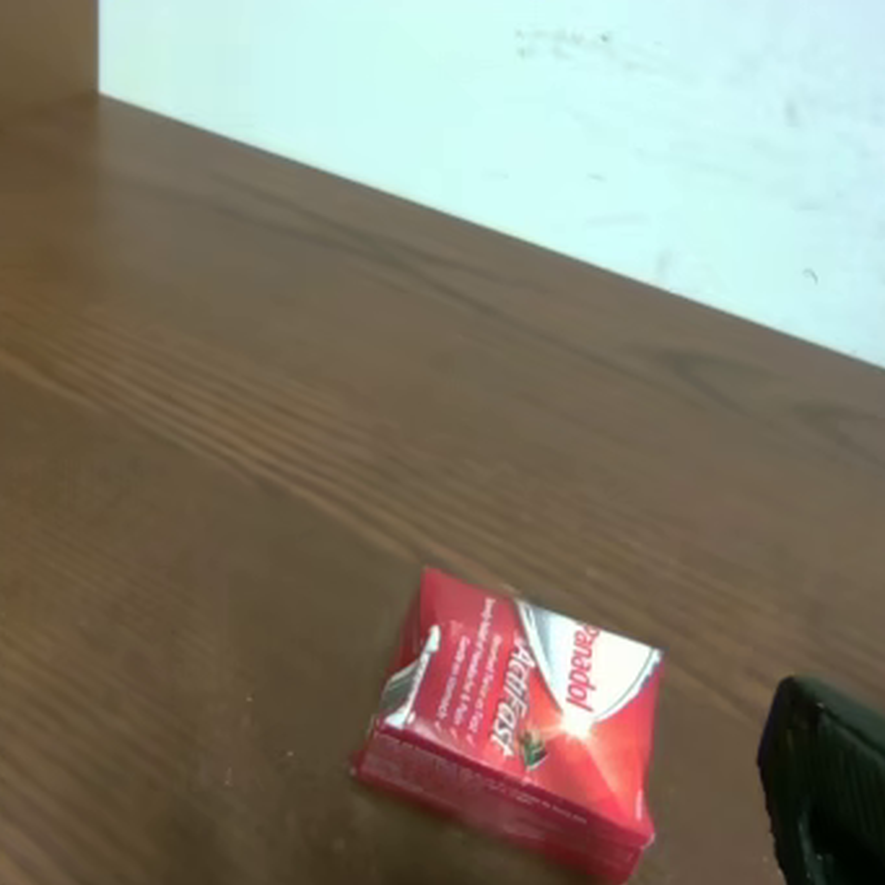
the red box width, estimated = 78 mm
the red box camera distance = 248 mm
